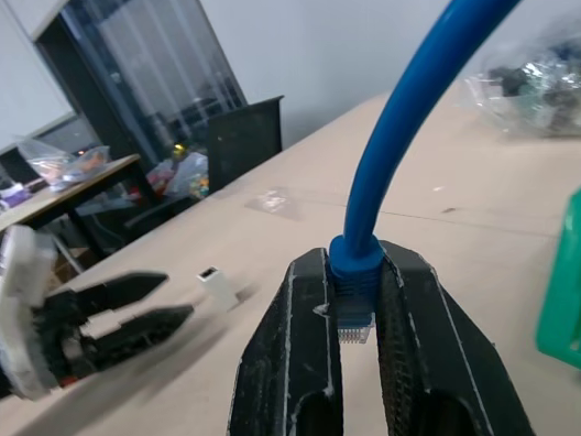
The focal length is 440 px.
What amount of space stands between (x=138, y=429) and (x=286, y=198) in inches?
12.82

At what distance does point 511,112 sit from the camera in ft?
1.336

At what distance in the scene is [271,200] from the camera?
0.557 m

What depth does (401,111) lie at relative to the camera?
6.3 centimetres

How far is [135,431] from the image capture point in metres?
0.270

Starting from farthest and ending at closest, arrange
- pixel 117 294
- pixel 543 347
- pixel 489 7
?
pixel 117 294
pixel 543 347
pixel 489 7

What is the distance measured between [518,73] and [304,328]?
0.406m

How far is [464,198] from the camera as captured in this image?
359mm

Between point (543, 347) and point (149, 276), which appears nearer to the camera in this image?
point (543, 347)

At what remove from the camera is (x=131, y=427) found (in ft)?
0.902

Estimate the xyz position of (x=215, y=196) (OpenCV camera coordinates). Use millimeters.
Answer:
(-119, -34, 695)

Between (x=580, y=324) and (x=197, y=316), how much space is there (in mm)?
288

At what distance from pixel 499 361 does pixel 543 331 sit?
0.108 meters

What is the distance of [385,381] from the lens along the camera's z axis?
75 mm

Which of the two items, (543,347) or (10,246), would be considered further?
(10,246)

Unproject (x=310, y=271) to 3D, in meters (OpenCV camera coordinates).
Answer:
(0.004, 0.010, 0.081)

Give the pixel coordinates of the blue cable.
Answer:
(447, 71)

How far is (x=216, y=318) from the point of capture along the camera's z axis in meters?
0.349
